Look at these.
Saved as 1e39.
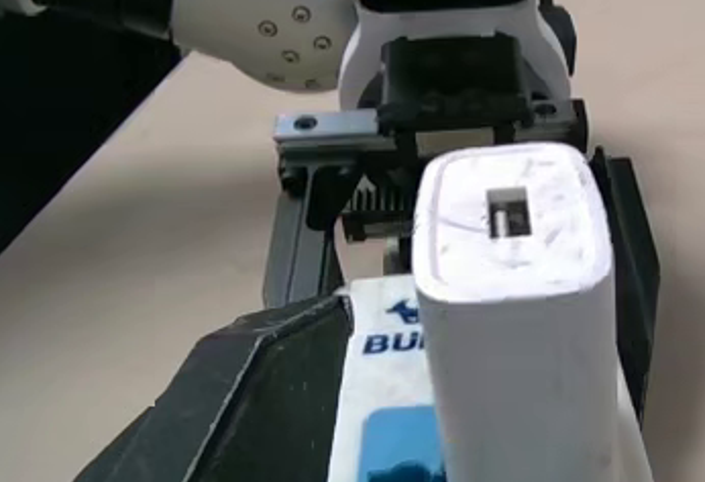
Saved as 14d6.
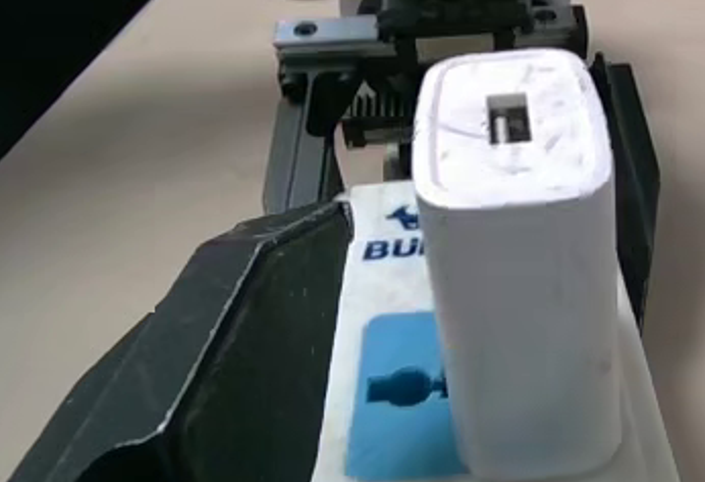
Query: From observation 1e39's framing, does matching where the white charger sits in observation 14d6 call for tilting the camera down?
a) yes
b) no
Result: a
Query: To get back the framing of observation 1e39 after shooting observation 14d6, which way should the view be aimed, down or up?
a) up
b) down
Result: a
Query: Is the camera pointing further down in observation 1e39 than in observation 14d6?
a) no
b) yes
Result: a
